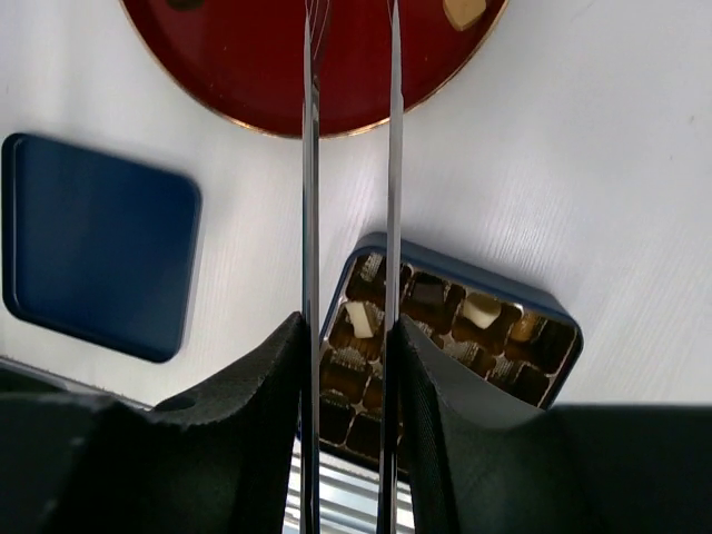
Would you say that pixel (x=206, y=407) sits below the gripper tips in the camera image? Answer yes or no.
yes
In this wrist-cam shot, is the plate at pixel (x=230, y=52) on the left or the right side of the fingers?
left
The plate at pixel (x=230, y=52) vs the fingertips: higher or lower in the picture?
higher
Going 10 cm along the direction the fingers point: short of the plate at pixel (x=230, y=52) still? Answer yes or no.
yes
